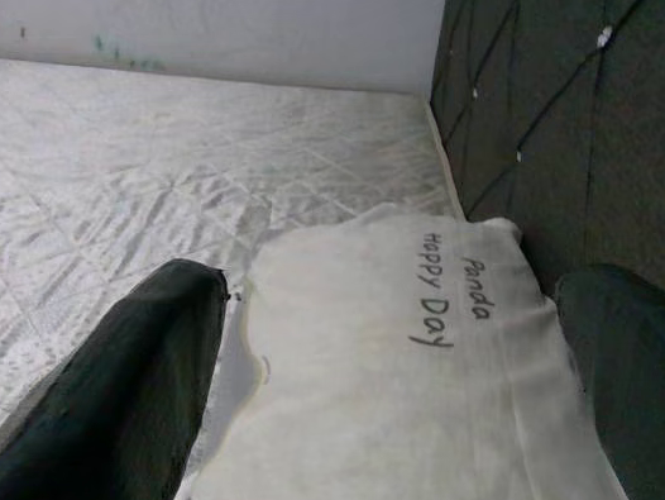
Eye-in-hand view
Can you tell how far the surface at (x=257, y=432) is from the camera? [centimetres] Roughly 35.2 centimetres.
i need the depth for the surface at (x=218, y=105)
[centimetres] Approximately 115.8 centimetres.
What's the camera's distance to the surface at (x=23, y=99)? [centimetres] The depth is 112.7 centimetres.
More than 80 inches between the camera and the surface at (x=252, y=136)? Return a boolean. False
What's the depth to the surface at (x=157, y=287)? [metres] It's 0.080 metres away.
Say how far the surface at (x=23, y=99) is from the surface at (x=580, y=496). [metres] roughly 1.244 metres
